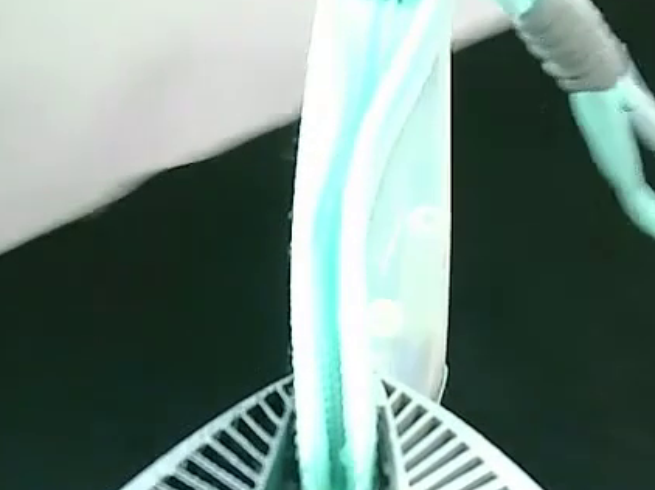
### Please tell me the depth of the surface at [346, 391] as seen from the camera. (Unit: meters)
approx. 0.124 m

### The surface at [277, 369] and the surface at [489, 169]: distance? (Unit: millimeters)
approx. 170 mm

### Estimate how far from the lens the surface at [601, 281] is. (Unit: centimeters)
approx. 36.0 cm

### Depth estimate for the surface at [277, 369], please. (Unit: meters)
approx. 0.383 m

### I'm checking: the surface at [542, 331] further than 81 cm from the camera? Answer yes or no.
no

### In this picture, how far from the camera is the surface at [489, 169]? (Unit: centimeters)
approx. 41.4 cm

